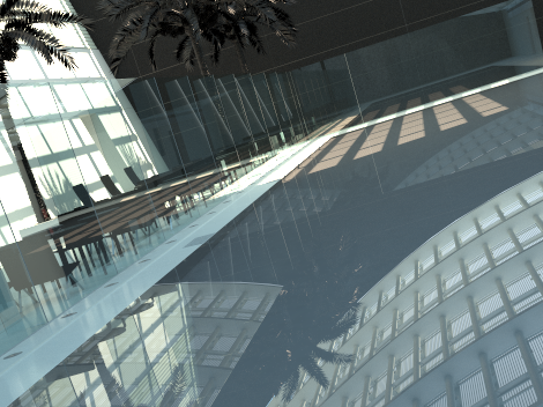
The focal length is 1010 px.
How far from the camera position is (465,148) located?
17.3m

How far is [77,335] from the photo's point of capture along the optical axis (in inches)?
399

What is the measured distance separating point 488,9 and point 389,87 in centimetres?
444

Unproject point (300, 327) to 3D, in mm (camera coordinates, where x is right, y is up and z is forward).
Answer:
(211, -889, 7314)

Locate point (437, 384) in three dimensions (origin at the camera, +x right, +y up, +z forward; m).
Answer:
(0.83, -0.89, 4.97)

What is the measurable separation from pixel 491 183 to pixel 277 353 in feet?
19.4

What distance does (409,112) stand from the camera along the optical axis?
38.6m

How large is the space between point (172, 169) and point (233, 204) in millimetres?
2212

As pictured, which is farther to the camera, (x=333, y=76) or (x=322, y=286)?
(x=333, y=76)

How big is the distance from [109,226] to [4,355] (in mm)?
4601

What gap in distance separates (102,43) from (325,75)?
9.14 m

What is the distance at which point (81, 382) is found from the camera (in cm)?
783

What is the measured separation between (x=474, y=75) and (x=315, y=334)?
33.8 metres

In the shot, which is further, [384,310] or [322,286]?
[322,286]

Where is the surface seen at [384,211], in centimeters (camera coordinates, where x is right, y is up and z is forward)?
(137, -10, 1249)

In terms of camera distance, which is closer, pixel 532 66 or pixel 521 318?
pixel 521 318

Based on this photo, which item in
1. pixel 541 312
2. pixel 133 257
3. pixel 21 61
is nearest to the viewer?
pixel 541 312

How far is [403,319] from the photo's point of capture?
6.58 m

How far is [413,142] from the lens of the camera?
73.9 feet

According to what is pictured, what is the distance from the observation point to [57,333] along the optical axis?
417 inches

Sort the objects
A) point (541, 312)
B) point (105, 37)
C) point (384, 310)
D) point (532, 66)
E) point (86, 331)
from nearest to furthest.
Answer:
point (541, 312) < point (384, 310) < point (86, 331) < point (532, 66) < point (105, 37)

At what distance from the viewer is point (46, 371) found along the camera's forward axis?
8.73 metres

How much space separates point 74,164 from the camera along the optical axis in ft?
45.9
